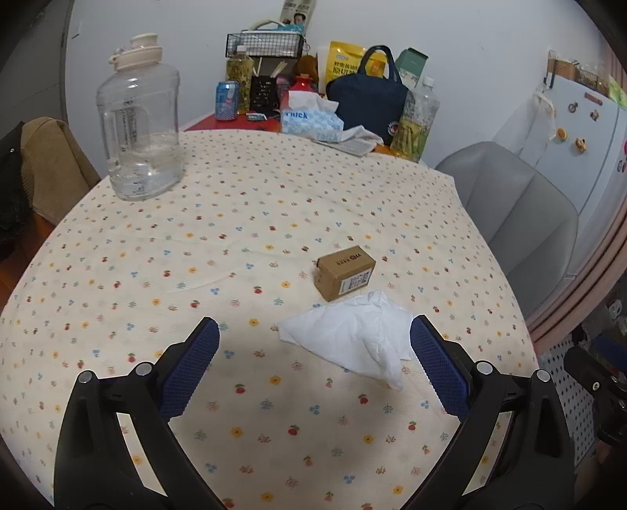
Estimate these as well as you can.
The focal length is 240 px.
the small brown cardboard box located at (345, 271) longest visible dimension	6 cm
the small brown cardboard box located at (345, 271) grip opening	4 cm
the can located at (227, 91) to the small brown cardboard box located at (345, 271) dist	59 cm
